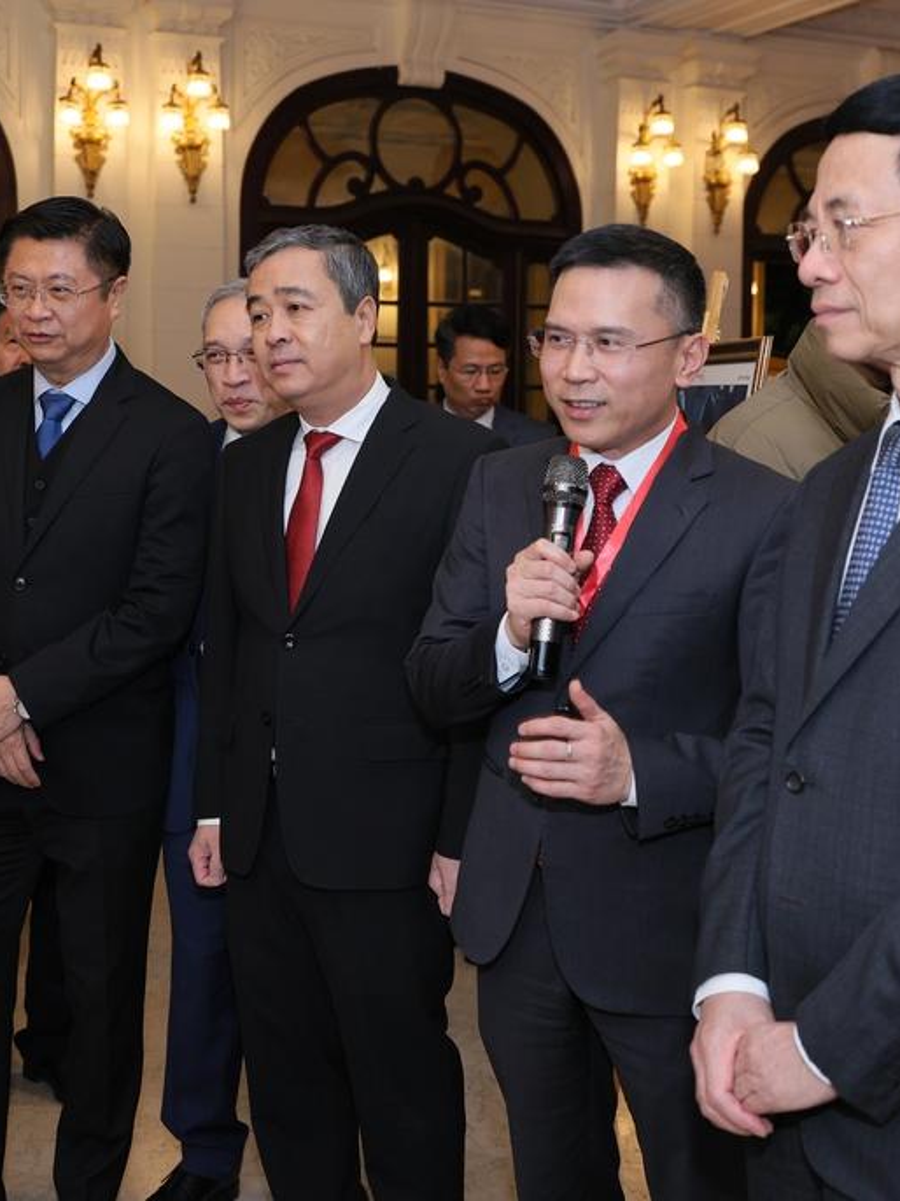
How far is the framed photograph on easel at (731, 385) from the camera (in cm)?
441.0
